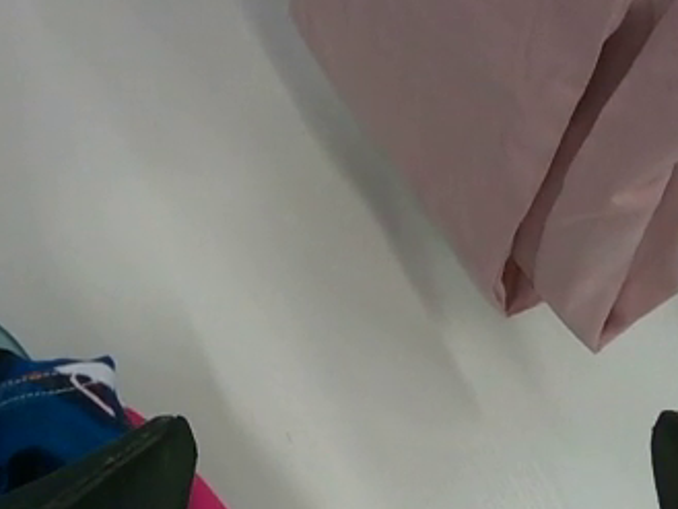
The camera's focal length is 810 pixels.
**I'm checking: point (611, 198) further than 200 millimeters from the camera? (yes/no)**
Yes.

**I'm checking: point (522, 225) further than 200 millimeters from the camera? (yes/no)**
Yes.

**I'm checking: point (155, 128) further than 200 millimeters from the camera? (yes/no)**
Yes.

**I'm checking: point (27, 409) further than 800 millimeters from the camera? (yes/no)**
No.

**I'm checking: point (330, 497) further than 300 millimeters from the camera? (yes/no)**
Yes.

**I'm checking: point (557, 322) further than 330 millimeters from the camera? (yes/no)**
Yes.

